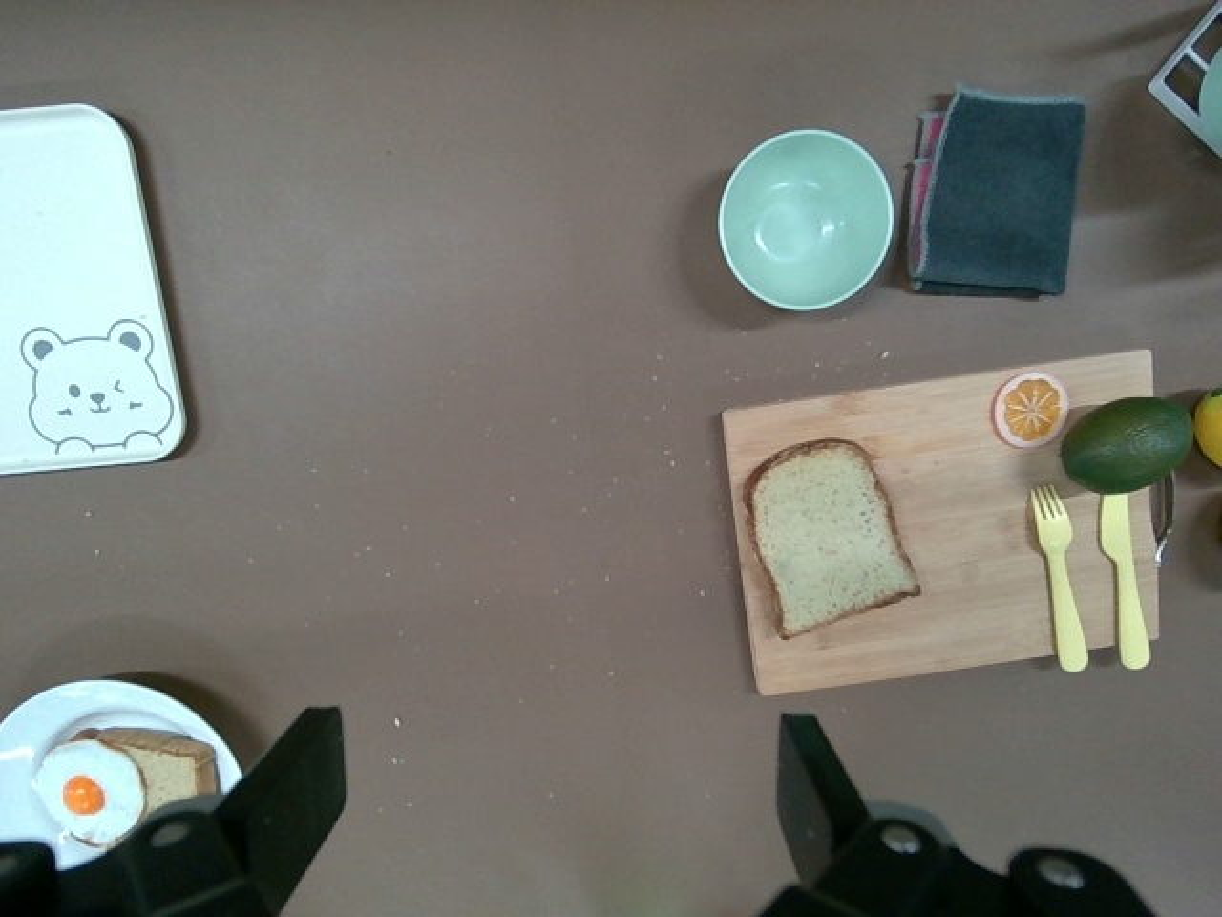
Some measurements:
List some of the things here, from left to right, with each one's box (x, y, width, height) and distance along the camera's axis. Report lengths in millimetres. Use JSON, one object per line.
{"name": "white bear tray", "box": [0, 105, 185, 369], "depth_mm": 580}
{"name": "fried egg", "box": [34, 739, 111, 107], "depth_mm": 601}
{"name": "bread slice", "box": [94, 728, 126, 86], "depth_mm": 594}
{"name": "mint green bowl", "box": [718, 130, 176, 181], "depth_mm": 542}
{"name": "wooden cutting board", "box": [722, 352, 437, 343], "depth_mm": 576}
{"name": "bread slice", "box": [745, 439, 175, 199], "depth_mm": 582}
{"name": "dark folded cloth", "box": [909, 90, 176, 208], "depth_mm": 538}
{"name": "orange slice", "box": [993, 371, 76, 78], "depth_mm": 560}
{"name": "yellow fork", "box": [1031, 485, 57, 187], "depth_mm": 569}
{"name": "green avocado", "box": [1060, 397, 133, 98], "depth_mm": 509}
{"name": "yellow knife", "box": [1100, 493, 51, 176], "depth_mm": 590}

